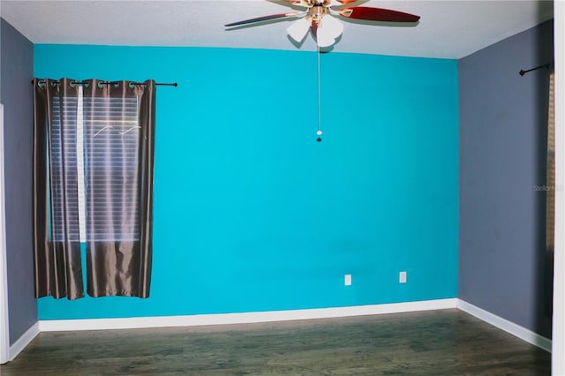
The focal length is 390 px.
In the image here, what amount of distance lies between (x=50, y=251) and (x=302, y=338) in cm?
217

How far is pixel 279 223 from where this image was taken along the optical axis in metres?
3.55

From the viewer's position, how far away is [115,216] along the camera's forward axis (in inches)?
129

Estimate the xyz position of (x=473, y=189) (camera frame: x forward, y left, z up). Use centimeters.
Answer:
(367, -179, -1)

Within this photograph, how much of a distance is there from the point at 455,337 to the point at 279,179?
77.1 inches

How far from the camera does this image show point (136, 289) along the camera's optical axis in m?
3.29

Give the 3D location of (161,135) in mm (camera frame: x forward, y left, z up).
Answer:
(3398, 1046, 456)

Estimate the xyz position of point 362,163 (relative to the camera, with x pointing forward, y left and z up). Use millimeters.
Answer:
(3670, -749, 227)

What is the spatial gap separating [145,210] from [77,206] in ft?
1.84

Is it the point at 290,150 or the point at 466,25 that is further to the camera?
the point at 290,150

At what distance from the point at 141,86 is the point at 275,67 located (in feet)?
3.84

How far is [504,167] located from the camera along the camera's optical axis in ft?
10.9

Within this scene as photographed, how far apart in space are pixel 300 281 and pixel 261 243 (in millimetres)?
506

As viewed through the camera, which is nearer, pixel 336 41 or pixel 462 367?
pixel 462 367

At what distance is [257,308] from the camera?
3537 millimetres

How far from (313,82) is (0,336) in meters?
3.12

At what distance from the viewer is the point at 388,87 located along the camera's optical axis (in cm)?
371

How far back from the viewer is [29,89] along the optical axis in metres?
3.17

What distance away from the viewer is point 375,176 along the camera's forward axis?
3697 millimetres

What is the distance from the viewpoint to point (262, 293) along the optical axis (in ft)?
11.6
